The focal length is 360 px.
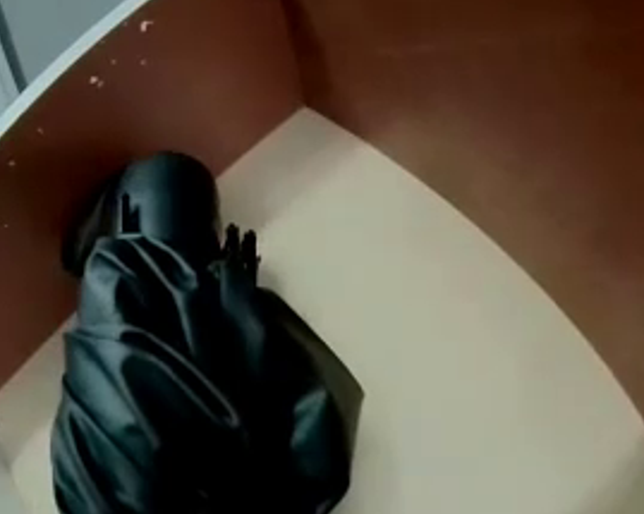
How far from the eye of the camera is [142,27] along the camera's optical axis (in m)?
0.12

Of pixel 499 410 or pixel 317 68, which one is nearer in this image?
pixel 499 410

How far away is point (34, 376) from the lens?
149mm

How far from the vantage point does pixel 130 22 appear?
0.364 feet

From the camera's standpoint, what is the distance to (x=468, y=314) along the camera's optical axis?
157 mm

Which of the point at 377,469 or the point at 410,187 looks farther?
the point at 410,187

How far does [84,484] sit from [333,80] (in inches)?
7.29

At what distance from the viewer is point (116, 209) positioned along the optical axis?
105 mm

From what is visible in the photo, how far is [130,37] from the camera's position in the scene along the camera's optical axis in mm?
114

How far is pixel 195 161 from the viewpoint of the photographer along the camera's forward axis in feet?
0.41

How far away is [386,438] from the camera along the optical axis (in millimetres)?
137

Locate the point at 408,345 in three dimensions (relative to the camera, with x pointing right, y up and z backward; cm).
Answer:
(3.6, -3.4, -15.2)

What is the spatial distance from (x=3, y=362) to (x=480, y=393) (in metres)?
0.23

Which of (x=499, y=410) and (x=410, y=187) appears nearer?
(x=499, y=410)

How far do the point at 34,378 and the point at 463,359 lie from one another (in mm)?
215

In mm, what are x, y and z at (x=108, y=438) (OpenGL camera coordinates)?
(-40, -36, -57)

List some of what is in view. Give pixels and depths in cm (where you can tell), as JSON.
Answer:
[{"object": "open drawer", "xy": [482, 374], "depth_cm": 14.7}, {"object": "folded black umbrella", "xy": [180, 369]}]

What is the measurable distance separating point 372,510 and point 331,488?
0.07 metres
